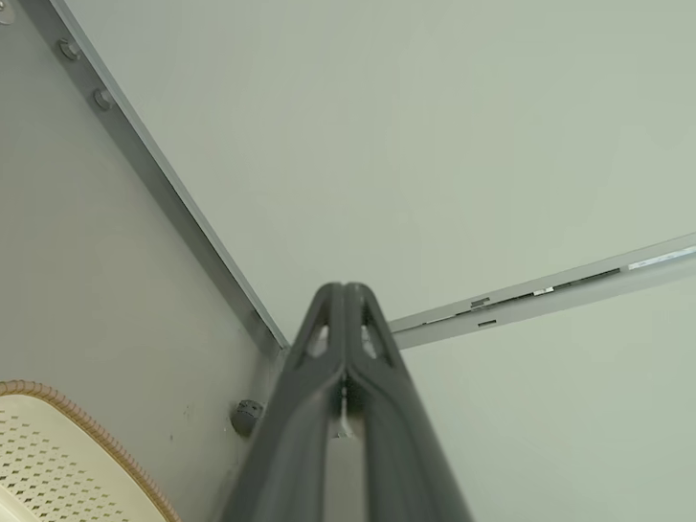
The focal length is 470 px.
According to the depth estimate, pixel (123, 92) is 724 mm from the camera.
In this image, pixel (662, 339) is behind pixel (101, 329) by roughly 267 mm.
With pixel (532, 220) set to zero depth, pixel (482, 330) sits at 132 mm.
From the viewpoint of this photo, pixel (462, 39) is 656 mm away.
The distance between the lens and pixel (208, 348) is 851 mm.
